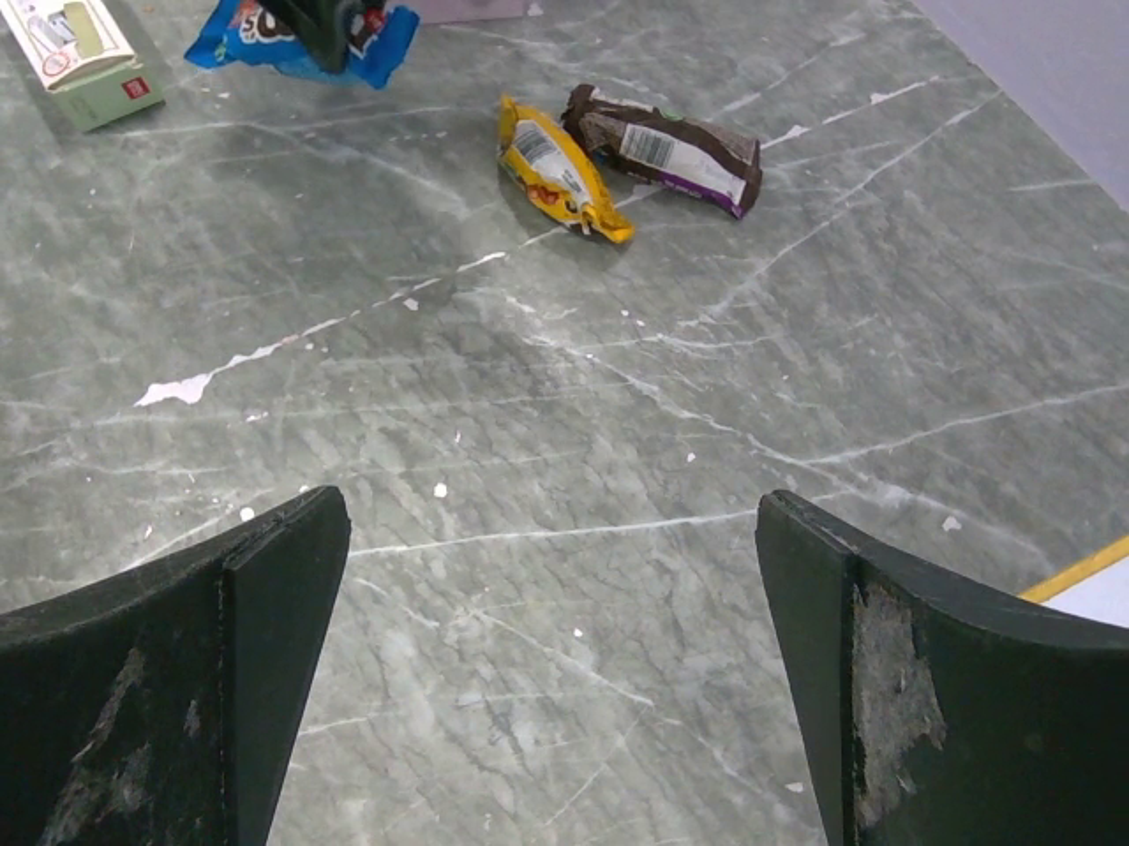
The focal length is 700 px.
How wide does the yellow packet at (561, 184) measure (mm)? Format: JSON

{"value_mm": 41}

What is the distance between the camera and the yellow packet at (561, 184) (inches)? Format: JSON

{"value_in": 15.4}

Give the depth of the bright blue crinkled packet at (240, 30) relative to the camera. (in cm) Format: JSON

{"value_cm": 37.7}

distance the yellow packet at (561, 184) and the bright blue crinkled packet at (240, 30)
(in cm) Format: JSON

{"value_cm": 19.5}

